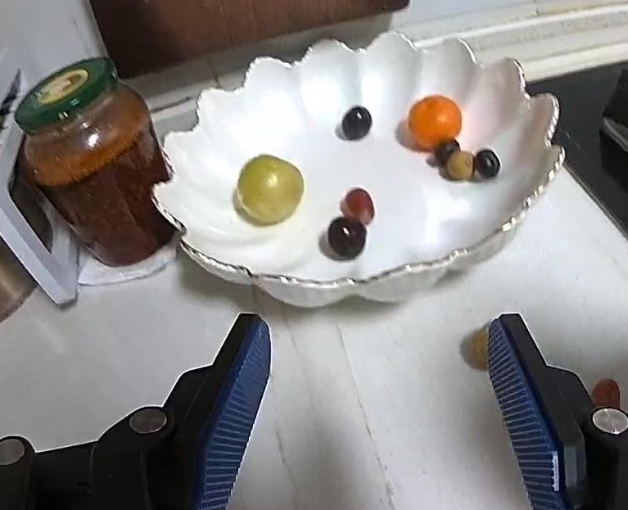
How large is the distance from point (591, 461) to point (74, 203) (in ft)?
1.121

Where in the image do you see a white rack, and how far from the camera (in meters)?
[3,179], 0.297 meters

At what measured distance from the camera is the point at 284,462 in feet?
0.857

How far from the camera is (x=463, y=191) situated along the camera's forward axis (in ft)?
1.171

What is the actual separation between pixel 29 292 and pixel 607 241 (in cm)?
46.2

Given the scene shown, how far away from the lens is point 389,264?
1.067 ft

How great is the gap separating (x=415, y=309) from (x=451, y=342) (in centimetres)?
3.4

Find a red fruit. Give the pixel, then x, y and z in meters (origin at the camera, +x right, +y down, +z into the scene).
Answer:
(606, 389), at (0.152, 0.076, 0.230)

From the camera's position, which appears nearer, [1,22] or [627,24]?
[1,22]

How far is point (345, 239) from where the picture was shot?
1.067 feet

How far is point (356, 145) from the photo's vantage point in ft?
1.376

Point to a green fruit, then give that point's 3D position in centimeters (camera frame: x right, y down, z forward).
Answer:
[268, 189], at (-3.2, -4.5, 34.8)

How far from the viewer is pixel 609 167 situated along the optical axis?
0.345 m

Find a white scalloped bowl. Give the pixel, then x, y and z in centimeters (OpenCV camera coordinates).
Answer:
[490, 245], at (9.2, -0.4, 25.1)

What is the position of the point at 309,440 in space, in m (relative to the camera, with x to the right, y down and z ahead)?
(-0.004, 0.103, 0.267)

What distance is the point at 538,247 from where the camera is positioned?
318mm

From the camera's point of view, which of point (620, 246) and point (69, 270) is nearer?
point (620, 246)

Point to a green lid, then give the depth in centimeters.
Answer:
(66, 93), 30.0 centimeters

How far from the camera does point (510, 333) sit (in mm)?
107

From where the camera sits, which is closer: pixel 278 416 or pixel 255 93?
pixel 278 416

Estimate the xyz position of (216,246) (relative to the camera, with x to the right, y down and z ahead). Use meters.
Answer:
(-0.065, -0.005, 0.331)

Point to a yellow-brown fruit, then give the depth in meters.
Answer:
(473, 345), 0.280 meters

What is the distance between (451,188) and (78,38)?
0.354 metres
